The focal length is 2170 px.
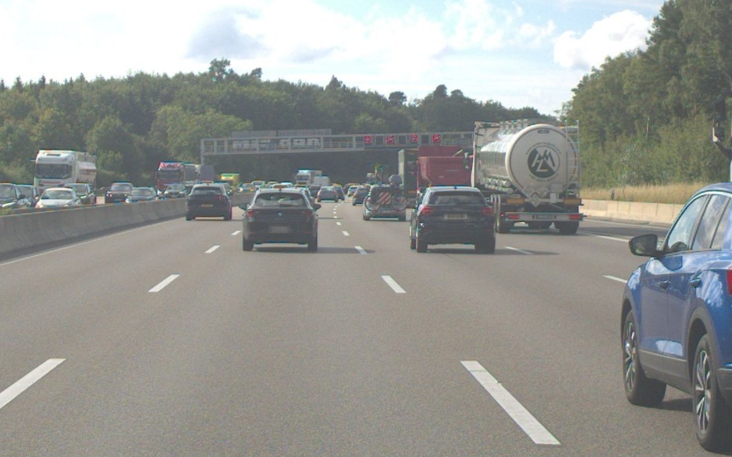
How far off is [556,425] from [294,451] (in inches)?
83.7

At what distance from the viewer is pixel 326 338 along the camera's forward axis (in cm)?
2108

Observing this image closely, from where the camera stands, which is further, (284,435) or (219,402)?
(219,402)

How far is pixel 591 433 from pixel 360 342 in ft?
24.3

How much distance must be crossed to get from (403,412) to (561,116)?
53.4 meters

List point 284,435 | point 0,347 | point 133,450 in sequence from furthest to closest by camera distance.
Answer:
point 0,347 → point 284,435 → point 133,450

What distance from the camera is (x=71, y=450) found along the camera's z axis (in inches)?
485

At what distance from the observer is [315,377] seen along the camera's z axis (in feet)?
55.9

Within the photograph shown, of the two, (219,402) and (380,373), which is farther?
(380,373)

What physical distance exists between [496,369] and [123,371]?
3.02 m

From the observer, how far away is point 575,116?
6735 centimetres

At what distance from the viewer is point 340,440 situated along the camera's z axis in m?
12.8

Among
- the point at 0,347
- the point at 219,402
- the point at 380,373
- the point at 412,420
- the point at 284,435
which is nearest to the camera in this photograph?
the point at 284,435

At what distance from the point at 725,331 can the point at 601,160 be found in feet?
181

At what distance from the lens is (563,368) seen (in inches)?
702

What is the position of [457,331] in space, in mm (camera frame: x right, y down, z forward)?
(933, 1046, 22091)

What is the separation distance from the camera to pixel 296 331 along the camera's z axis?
22.0m

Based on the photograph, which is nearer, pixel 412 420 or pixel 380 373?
pixel 412 420

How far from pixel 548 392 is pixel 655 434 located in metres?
2.55

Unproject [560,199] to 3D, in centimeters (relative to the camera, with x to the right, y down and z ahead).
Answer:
(601, -88, 6705)

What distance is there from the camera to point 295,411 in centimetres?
1448

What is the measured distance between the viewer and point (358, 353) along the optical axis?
19.3 metres

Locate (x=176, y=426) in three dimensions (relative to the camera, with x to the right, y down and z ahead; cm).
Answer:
(-118, 123, 1348)
